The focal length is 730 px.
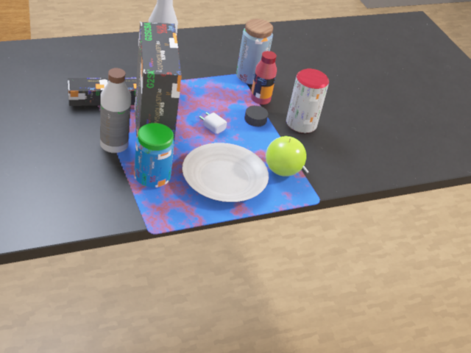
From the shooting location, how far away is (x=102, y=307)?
2168 mm

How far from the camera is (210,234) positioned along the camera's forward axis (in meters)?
2.447

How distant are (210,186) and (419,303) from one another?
1.240 metres

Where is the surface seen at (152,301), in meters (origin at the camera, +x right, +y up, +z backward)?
(-0.250, -0.379, -2.209)

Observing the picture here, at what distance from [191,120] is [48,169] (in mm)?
316

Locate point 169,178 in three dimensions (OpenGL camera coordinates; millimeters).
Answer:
(-122, -3, -1352)

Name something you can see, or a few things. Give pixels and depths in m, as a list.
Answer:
- plug [214,123]: 1.471 m
- box [157,76]: 1.256 m

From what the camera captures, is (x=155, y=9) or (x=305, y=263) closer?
(x=155, y=9)

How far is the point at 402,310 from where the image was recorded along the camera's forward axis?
2.319 meters

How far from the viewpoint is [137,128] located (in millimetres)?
1407

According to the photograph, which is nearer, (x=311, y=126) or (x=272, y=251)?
(x=311, y=126)

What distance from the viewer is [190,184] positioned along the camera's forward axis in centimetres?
133.5

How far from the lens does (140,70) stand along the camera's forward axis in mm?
1337

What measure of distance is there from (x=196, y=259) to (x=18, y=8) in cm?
106.3

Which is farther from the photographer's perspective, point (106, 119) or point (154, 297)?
point (154, 297)

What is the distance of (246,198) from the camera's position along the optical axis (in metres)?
1.327

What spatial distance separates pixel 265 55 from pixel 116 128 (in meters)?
0.362

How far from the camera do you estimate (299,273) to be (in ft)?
7.788
